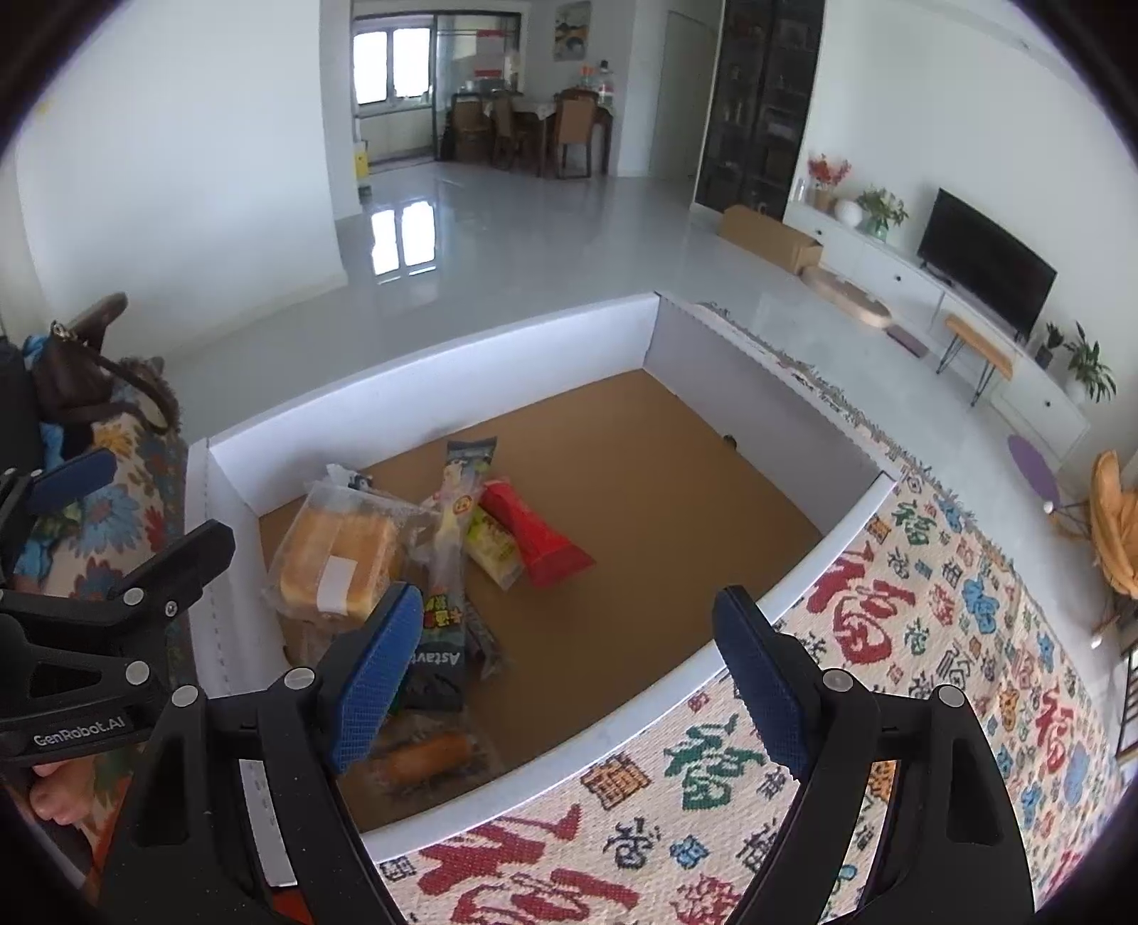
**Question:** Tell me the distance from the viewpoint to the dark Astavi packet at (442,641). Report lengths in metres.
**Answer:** 0.24

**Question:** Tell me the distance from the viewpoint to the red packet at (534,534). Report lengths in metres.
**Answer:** 0.29

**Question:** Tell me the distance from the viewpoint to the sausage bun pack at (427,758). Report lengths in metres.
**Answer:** 0.22

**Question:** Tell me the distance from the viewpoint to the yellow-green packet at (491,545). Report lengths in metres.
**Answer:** 0.31

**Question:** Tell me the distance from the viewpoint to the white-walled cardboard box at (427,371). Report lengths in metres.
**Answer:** 0.34

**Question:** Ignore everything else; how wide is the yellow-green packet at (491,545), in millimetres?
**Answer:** 33

